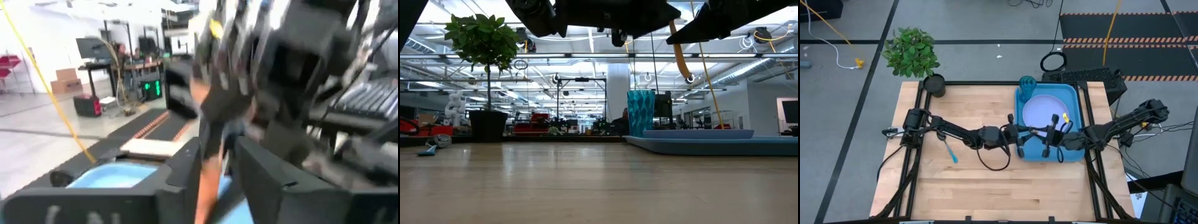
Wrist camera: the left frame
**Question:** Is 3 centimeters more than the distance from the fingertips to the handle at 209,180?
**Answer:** yes

